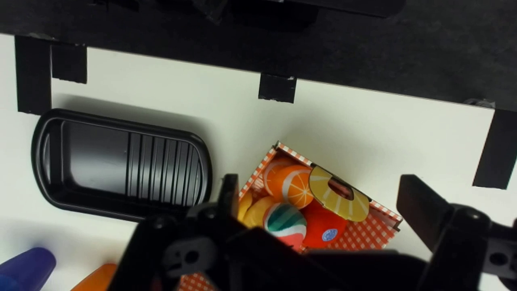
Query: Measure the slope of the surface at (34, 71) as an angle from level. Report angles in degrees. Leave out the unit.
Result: 0
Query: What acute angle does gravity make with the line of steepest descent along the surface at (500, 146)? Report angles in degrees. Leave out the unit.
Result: 89
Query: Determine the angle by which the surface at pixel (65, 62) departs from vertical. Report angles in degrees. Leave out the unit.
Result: 89
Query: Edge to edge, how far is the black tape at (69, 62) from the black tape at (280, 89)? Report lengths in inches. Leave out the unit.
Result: 9.4
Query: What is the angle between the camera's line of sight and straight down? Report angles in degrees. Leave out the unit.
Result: 17
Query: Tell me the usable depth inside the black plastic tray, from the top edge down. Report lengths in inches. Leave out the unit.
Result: 1.1
